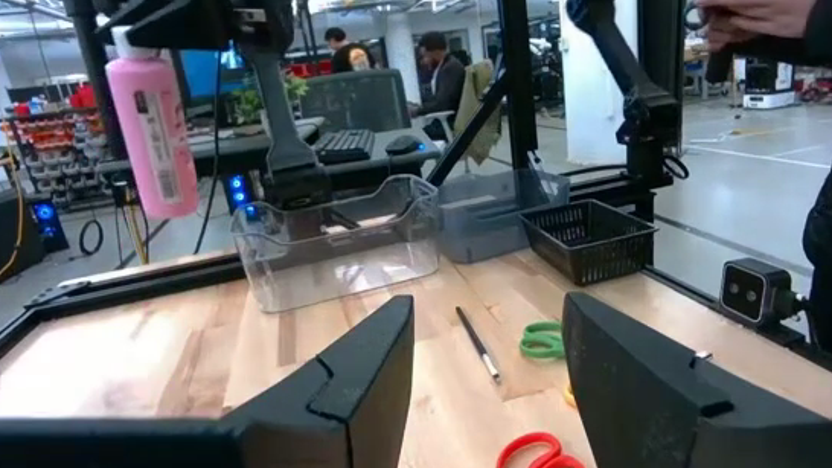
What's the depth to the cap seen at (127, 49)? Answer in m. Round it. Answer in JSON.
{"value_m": 0.39}
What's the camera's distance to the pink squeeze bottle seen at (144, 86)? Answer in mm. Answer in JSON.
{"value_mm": 395}
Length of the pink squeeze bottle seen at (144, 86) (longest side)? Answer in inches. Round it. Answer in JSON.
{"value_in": 6}
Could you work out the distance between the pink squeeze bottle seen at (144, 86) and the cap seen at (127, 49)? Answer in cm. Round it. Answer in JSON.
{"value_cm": 3}
